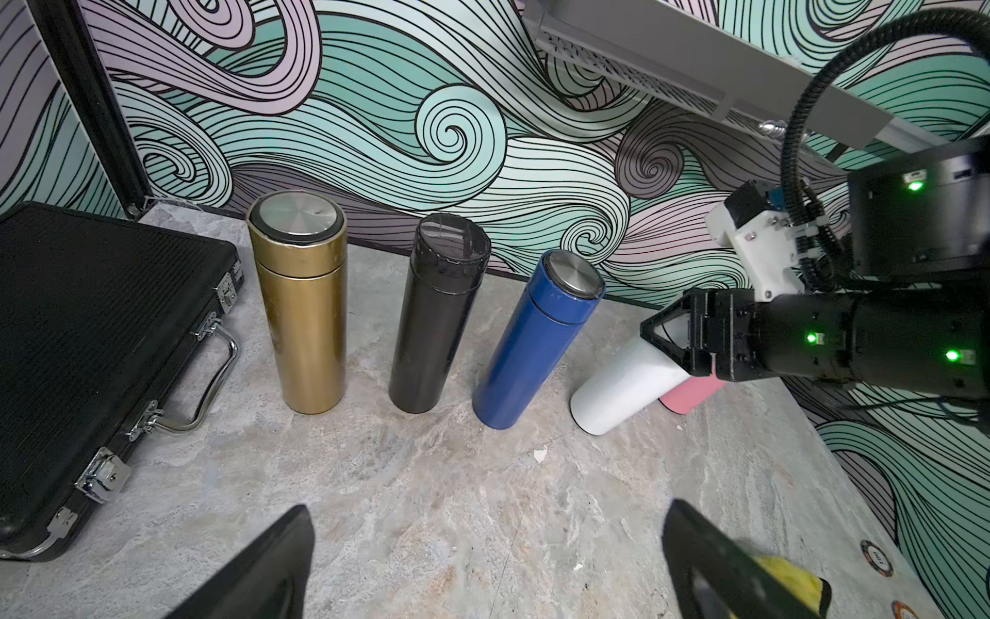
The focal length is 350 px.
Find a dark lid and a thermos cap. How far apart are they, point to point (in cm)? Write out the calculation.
Dark lid: pixel (451, 246), depth ≈ 27.3 cm
Thermos cap: pixel (297, 222), depth ≈ 24.1 cm
Difference in the image plane ≈ 10.5 cm
Depth difference = 27.3 − 24.1 = 3.2 cm
Total distance = √(difference in the image plane² + depth difference²) = √(10.5² + 3.2²) = 11.0 cm
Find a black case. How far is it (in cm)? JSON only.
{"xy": [108, 287], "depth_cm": 33.7}
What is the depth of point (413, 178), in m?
0.551
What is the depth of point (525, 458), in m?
0.424
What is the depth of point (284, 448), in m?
0.354
